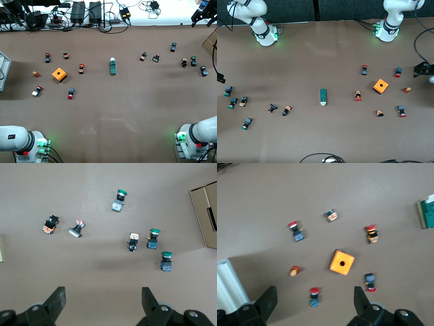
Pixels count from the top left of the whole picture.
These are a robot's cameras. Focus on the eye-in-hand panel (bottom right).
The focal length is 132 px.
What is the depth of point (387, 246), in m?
0.589
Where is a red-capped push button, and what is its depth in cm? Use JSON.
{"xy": [314, 296], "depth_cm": 57.8}
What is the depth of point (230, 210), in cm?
52.1
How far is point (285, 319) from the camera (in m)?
0.616
